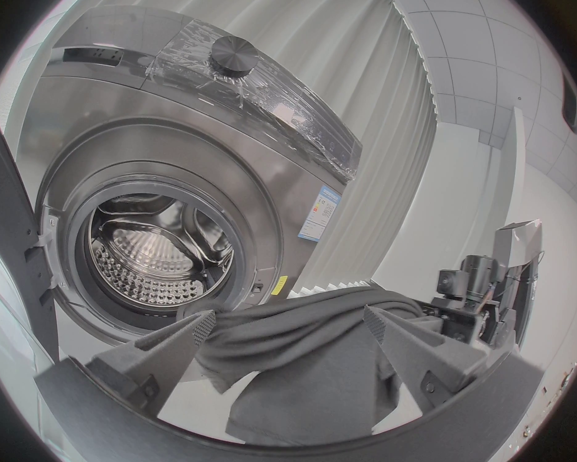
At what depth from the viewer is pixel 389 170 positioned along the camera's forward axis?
121.4cm

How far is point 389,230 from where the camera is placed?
1.82m

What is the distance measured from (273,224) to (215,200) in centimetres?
10.2

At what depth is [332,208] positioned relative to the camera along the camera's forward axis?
32.8cm

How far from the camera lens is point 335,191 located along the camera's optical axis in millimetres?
311

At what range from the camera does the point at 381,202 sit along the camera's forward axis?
53.94 inches

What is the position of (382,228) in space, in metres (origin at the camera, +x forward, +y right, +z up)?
(1.636, 1.045, 0.028)

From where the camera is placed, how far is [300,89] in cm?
19.0

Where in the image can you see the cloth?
(310,376)

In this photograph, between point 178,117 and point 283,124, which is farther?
point 283,124

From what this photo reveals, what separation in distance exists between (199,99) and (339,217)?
40.05 inches

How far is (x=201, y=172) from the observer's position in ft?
0.61

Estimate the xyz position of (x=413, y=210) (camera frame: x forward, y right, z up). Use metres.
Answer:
(1.957, 1.824, 0.304)

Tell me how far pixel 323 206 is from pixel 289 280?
180 millimetres

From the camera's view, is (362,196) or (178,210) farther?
(362,196)

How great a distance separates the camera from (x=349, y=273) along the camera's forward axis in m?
1.66

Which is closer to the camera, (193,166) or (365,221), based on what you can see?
(193,166)

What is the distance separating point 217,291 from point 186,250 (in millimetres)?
254
